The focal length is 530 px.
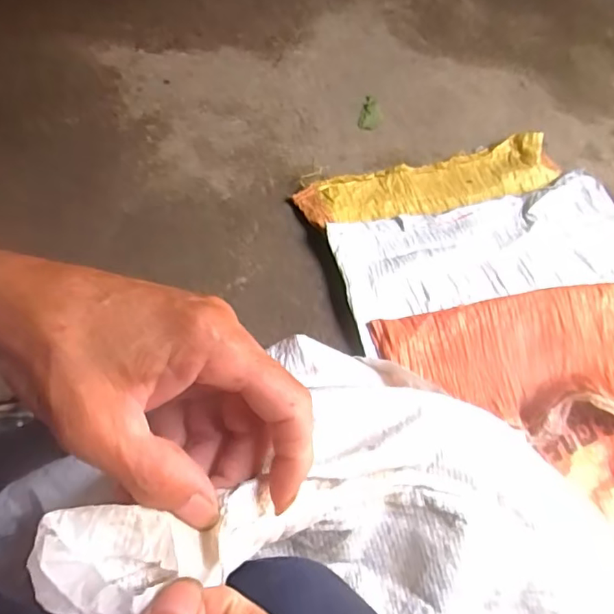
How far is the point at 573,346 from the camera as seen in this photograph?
772mm

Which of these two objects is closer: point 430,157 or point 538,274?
point 538,274

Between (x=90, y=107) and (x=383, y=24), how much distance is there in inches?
26.55

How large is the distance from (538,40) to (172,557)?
1.324 m

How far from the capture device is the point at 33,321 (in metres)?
0.194

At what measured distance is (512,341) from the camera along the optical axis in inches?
30.51

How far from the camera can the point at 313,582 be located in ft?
0.905

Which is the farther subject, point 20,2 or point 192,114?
point 20,2

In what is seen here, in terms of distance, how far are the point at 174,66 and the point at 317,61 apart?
1.011 feet

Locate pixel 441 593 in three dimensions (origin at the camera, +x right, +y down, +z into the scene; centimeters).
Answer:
(8.0, 17.1, 32.2)

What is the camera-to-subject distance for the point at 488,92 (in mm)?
1098

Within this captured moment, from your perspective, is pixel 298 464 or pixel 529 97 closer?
pixel 298 464

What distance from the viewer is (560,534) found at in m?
0.381

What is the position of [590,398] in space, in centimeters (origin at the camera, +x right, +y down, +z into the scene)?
(35.5, 11.5, 67.9)

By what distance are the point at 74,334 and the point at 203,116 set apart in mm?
952

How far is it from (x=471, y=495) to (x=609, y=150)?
0.939m

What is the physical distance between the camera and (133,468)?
196 millimetres

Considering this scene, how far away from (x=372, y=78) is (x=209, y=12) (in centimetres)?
43.4

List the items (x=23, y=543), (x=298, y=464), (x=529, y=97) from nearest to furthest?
(x=298, y=464) → (x=23, y=543) → (x=529, y=97)

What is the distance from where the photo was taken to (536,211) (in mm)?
904

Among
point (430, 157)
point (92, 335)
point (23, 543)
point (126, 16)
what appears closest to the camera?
point (92, 335)

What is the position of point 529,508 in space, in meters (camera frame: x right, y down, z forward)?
(0.148, 0.134, 0.360)

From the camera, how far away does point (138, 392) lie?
203mm
